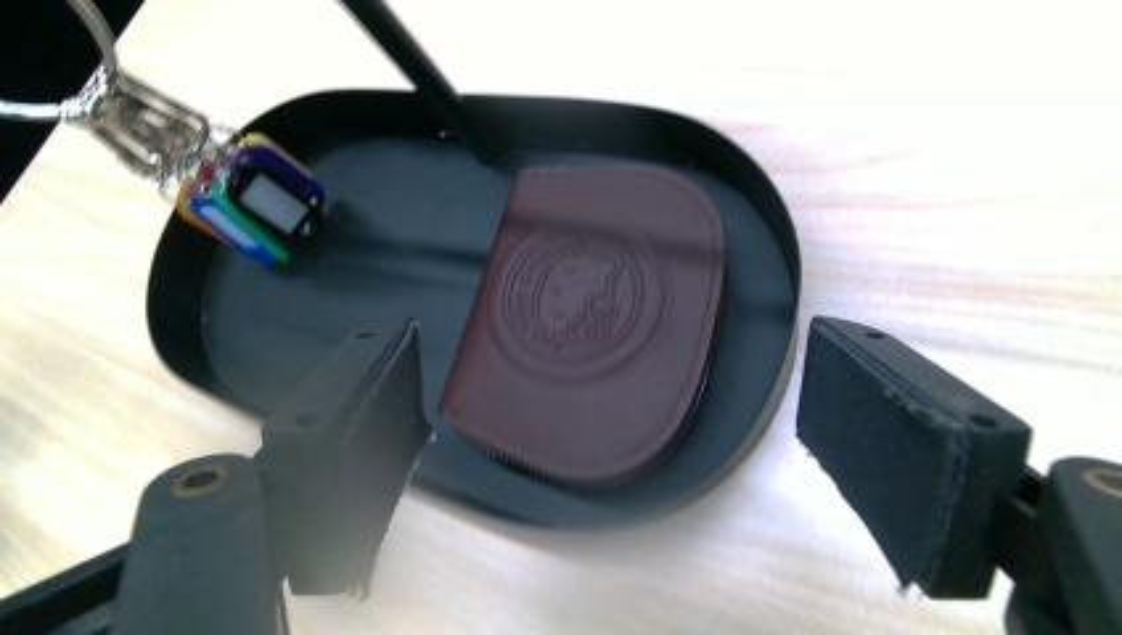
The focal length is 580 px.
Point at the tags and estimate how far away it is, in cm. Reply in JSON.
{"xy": [250, 199], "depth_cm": 24.6}
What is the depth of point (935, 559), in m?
0.070
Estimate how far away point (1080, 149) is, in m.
0.181
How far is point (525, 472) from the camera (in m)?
0.203
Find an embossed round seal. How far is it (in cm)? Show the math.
Position in the image: (591, 329)
Opposite edges: (490, 304), (662, 304)
Apparent size = 662 − 490 = 172 px
True size ≈ 5.9 cm
Depth = focal length × true size ÷ apparent size = 580 × 5.9 ÷ 172 = 19.9 cm
